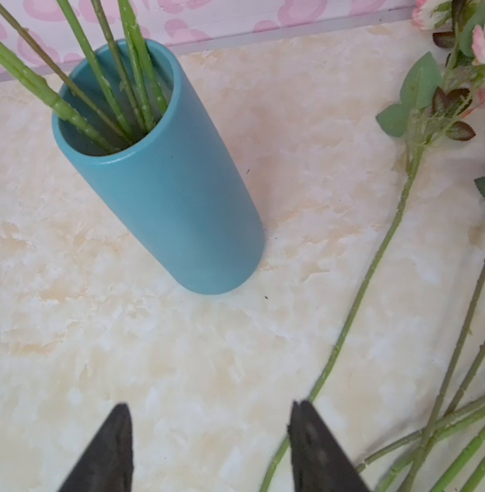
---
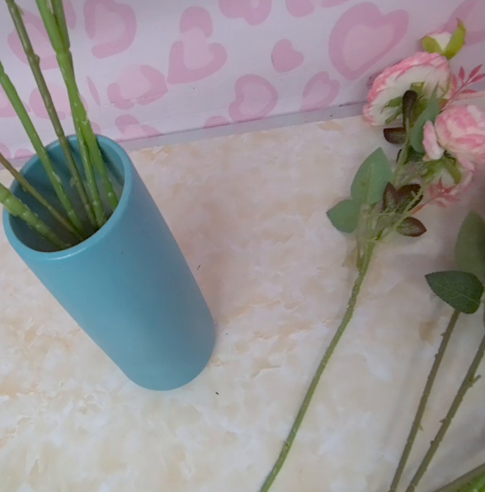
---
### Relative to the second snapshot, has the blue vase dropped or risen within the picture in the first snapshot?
risen

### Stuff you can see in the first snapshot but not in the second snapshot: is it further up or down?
down

